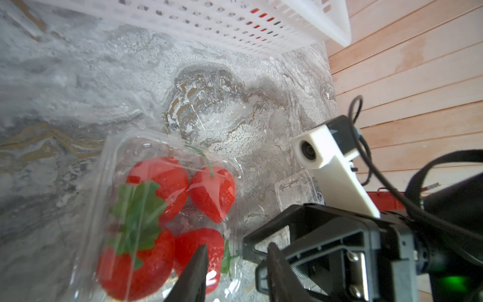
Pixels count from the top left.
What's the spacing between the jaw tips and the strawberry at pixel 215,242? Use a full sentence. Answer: Measured from the fingertips, the strawberry at pixel 215,242 is 3.1 cm away.
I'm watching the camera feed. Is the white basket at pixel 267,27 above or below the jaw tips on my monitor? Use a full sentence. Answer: In the photo, the white basket at pixel 267,27 is above the jaw tips.
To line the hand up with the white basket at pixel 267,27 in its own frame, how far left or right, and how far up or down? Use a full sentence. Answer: To center the white basket at pixel 267,27 on the tool axis, the gripper moves 2.7 cm right and 11.5 cm up.
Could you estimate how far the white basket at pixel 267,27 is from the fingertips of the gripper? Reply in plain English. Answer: Straight-line range from the fingertips to the white basket at pixel 267,27: 17.0 cm.
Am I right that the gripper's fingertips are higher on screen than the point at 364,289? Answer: Yes.
